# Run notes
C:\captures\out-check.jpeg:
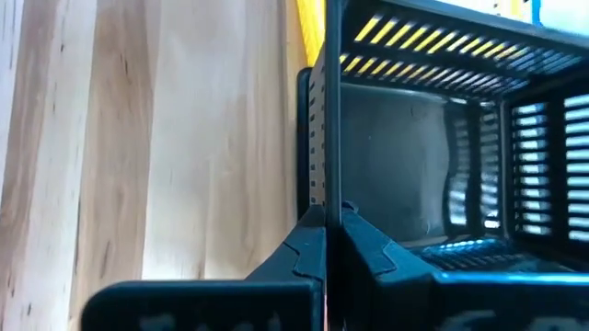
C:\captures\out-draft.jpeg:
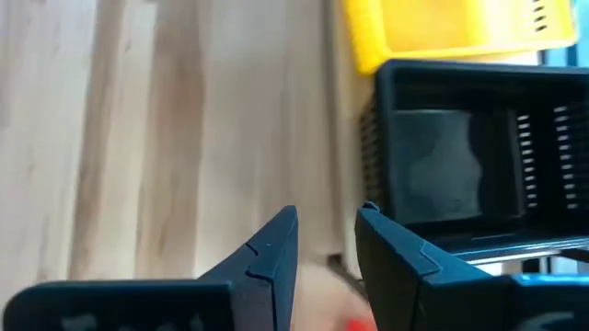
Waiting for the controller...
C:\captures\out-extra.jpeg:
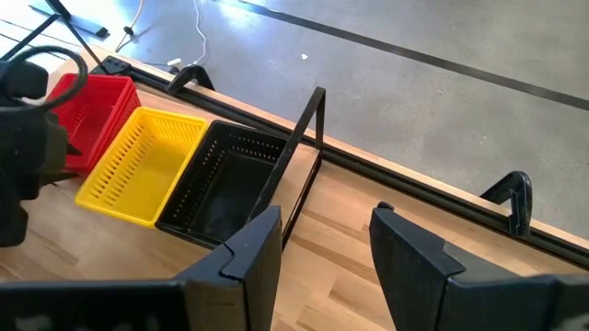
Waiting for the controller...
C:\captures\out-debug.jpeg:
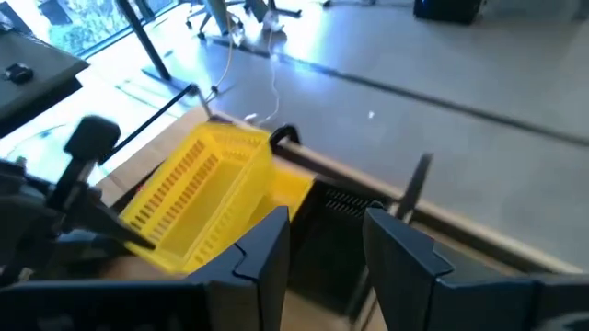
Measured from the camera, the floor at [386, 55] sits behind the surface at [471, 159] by 772 mm.
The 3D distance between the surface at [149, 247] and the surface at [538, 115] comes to 2166 mm.
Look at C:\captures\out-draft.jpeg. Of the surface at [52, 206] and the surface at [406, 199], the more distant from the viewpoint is the surface at [406, 199].
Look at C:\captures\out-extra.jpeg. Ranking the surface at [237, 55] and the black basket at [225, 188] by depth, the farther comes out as the surface at [237, 55].
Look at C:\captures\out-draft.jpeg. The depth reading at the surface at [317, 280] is 259 mm.
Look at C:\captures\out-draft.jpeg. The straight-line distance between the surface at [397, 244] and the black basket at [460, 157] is 262 mm.
